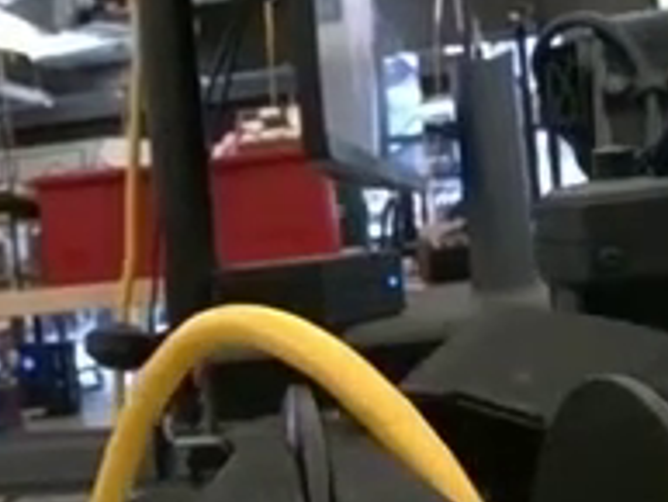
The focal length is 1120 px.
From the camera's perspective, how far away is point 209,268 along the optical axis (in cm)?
88.7

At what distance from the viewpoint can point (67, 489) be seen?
82.56 inches

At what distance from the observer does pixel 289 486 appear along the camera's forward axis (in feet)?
0.29

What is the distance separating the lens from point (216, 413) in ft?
2.80

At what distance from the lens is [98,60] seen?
17.691 feet

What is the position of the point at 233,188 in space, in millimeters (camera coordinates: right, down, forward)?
(-163, -97, 1762)

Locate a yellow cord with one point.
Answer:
(271, 334)

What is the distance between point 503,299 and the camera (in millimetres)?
1011

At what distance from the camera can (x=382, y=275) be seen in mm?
865

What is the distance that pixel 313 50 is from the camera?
2.457ft
